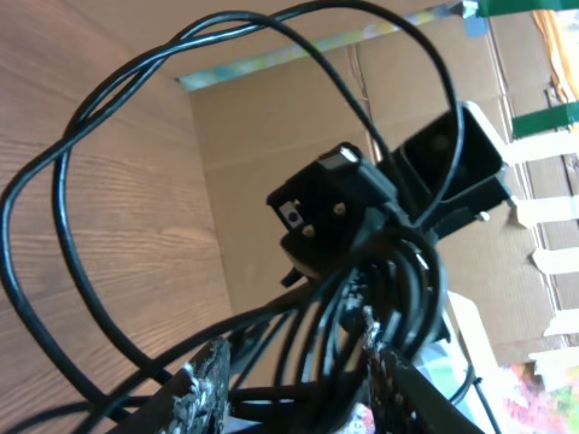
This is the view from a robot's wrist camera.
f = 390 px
Measured from the camera, the point at (518, 174) is 857 mm away.
Depth-wise, of the point at (123, 156) and the point at (159, 118), the nearer is the point at (123, 156).
The range offset of the point at (551, 199) beyond the point at (124, 301) is 218 mm.
